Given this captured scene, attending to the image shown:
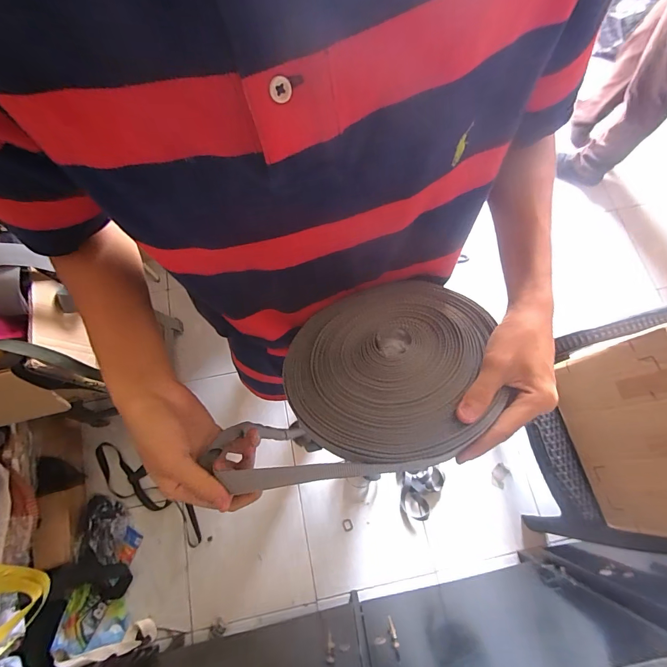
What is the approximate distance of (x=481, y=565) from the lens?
1.215m

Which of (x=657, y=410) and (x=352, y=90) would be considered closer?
(x=352, y=90)

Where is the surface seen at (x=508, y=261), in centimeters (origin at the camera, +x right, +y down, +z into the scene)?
(16.8, -6.9, 34.3)

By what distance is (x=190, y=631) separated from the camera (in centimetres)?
111.3

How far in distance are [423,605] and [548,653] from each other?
0.354 meters

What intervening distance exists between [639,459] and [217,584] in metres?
1.223

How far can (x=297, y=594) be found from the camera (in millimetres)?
1134

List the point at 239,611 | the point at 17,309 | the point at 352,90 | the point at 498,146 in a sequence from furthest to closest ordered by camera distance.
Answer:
the point at 239,611 > the point at 17,309 > the point at 498,146 > the point at 352,90

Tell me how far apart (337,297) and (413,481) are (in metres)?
1.035

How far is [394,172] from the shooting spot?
0.763ft

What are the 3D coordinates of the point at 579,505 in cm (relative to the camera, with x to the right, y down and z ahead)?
(64.8, 45.4, 94.5)

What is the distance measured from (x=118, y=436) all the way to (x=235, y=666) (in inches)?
32.83

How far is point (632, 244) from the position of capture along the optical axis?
1539mm

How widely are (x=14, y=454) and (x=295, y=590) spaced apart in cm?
89.9

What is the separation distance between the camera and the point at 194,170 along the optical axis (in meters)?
0.199

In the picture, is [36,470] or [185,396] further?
[36,470]

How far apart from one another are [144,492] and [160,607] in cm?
34.4

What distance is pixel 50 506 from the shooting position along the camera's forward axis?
1.060 m

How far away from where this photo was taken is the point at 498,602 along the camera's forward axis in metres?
1.157

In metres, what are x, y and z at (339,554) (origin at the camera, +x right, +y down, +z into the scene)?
(0.021, 0.729, 1.184)

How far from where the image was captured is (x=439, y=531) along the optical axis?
120.6 cm

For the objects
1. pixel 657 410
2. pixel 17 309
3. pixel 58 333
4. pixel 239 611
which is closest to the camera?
pixel 17 309
